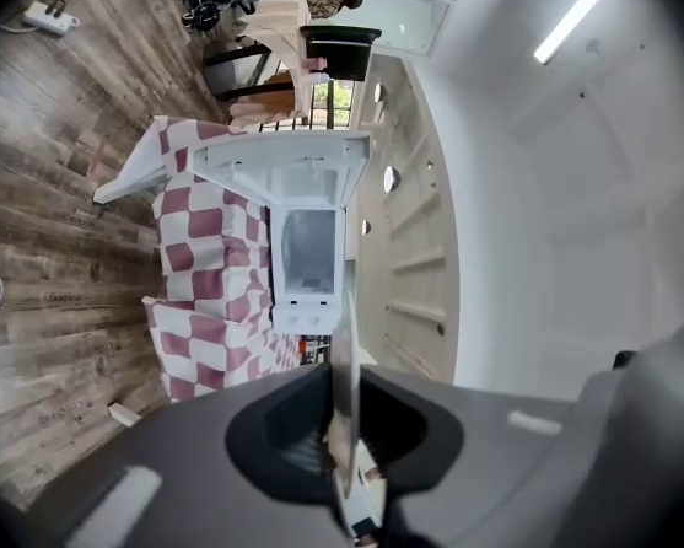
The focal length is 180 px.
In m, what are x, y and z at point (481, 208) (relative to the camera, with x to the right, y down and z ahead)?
(1.487, -0.691, 1.647)

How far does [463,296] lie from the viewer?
157.2 cm

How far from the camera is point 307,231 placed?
1.969 feet

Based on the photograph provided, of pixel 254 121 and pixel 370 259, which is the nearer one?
pixel 254 121

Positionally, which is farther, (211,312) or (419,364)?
(419,364)

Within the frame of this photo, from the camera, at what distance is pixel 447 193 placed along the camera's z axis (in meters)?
1.665

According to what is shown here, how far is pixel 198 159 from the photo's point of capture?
0.185 metres

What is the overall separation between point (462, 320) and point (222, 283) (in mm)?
1890

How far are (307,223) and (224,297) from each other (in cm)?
35.6

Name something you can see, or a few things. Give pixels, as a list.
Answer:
- dish [346,326]

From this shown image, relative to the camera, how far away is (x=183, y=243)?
0.344 metres

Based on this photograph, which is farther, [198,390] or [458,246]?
[458,246]

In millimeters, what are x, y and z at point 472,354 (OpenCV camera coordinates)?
(1304, 802, 1564)

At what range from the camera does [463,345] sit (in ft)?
5.104

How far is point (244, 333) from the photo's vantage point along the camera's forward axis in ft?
1.315

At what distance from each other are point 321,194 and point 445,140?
7.015 feet

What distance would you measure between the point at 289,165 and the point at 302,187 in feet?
0.495

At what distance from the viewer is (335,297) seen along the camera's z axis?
0.636 meters
